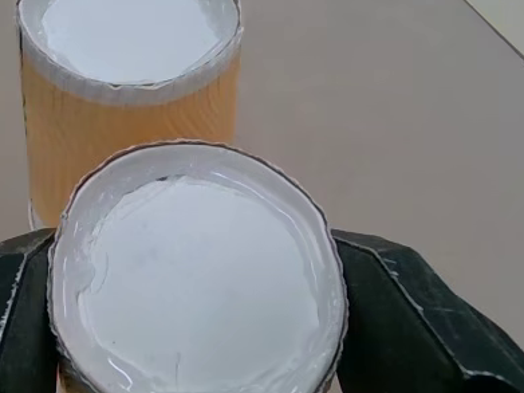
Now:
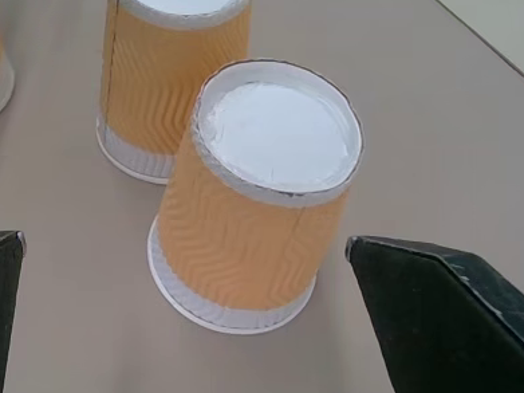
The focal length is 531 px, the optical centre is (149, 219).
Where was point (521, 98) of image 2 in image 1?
out of view
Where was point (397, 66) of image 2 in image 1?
[437, 125]
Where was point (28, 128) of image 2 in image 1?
out of view
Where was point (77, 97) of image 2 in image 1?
[13, 142]
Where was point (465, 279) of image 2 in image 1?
on the gripper
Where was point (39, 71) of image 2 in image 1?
out of view
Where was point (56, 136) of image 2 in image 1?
out of view
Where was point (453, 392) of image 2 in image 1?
on the gripper
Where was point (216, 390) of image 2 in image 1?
out of view
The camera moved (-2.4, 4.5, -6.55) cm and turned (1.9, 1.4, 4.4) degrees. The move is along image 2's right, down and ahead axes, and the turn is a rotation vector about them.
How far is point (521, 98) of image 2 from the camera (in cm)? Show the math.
Match in image 1: out of view, so can't triangulate
Depth by eye ≈ 29.5 cm
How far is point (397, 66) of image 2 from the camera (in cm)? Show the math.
Match in image 1: (437, 125)
Lens distortion: small
Corrected for the turn = (437, 125) rotated by (-1.9, -1.4, -4.4) degrees = (412, 123)
Disparity in y = 123 − 66 = 57 px
Pixels from centre = 123 − 219 = -96 px
Depth = (focal length × move down − pixels from centre × move ahead) / disparity = (531 × 4.5 − (-96) × (-6.55)) / 57 = (2389.5 − 628.8) / 57 = 1760.7 / 57 = 30.9 cm
